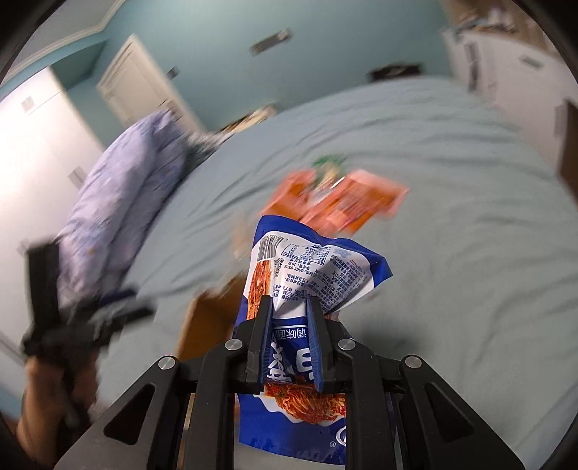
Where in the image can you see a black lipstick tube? No black lipstick tube in this image
